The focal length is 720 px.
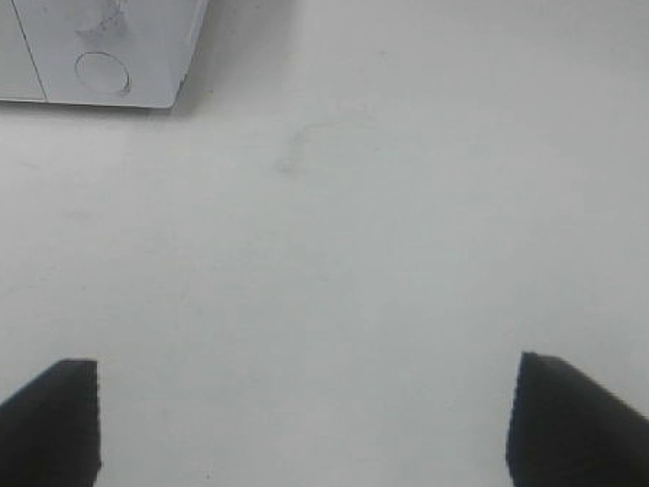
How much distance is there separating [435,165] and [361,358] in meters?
0.17

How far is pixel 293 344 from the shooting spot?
413 mm

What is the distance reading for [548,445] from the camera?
0.353ft

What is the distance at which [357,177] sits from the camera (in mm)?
501

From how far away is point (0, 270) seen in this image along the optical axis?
0.44 m

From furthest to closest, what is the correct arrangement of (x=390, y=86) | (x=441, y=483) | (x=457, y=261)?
(x=390, y=86)
(x=457, y=261)
(x=441, y=483)

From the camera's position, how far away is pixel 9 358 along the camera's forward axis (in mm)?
403

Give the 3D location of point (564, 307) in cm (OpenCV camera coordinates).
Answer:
(14.1, 3.8, 43.5)

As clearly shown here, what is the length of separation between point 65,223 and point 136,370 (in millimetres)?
124

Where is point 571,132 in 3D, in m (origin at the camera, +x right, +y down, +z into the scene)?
(0.181, -0.082, 0.537)

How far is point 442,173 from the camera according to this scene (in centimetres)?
50.6

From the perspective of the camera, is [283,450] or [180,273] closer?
[283,450]

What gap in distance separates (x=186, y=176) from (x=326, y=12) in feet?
0.75

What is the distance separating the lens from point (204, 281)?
44.1 cm

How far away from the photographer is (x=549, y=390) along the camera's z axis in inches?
4.19

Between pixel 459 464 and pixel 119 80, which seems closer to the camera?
pixel 459 464

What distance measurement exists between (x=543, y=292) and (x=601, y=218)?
79 mm

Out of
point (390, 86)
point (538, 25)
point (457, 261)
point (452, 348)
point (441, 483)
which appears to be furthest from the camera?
point (538, 25)

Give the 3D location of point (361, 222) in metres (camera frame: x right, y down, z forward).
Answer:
(0.024, -0.014, 0.474)

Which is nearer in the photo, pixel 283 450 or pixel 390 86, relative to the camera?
pixel 283 450

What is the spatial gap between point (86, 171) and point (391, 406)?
0.876 feet

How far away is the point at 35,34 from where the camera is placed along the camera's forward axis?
0.47 metres

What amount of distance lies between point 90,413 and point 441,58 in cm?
52.8
